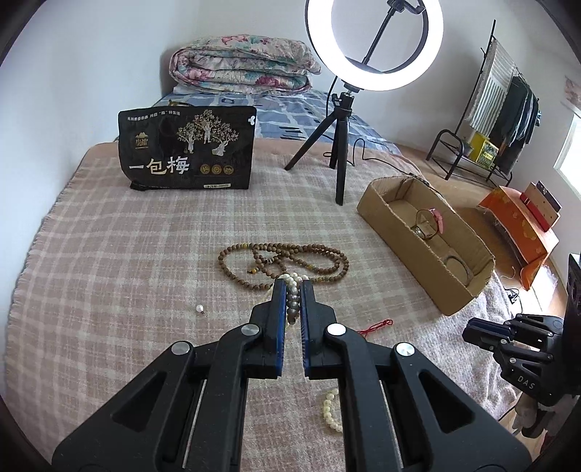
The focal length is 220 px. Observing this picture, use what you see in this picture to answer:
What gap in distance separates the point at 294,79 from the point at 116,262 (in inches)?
43.85

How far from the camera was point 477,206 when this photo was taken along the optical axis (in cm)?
132.8

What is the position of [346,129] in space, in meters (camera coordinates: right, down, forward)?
(0.098, -0.177, 0.360)

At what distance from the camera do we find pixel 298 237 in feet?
1.073

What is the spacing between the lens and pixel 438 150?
1.859m

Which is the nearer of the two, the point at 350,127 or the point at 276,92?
the point at 350,127

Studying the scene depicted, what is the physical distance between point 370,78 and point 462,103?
2.302 metres

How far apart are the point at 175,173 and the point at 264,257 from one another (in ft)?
0.683

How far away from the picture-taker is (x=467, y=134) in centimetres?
151.8

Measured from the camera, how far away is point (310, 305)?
97mm

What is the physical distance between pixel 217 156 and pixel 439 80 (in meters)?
2.180

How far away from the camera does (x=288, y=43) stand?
795mm

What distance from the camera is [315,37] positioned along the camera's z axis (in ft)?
0.712

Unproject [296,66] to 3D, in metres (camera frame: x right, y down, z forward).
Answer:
(0.027, -0.790, 0.881)

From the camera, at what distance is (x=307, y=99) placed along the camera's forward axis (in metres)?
1.084

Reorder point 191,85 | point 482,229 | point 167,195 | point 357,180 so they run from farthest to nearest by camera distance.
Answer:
point 482,229
point 191,85
point 357,180
point 167,195

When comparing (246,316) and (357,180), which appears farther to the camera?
(357,180)

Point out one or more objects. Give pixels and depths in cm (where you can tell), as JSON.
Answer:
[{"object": "blanket", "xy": [127, 236], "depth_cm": 26.1}, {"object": "limp pearl necklace", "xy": [293, 300]}]
